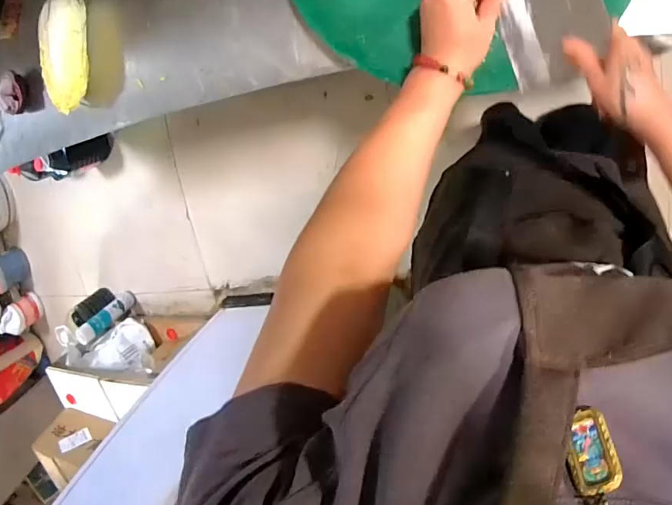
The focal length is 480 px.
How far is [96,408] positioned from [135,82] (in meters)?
1.30

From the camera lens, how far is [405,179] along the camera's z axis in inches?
15.02

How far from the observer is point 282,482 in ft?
0.61

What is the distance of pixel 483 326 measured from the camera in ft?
0.65

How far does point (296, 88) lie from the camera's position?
142.0cm

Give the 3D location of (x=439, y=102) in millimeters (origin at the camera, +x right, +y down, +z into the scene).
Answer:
(88, -132, 399)

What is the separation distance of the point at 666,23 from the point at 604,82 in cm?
18.4

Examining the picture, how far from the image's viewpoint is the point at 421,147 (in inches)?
15.44

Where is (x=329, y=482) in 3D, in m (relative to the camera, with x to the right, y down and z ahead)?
(-0.008, 0.093, 0.181)

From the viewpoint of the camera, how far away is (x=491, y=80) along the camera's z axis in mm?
442

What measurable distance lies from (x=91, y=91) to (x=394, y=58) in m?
0.51

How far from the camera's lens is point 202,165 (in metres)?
1.63

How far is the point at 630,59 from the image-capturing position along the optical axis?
33.3cm

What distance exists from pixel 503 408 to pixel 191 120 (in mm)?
1552

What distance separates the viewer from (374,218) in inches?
14.38

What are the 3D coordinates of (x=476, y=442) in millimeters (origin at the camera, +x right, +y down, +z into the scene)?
(52, 77, 174)

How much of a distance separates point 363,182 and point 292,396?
182mm
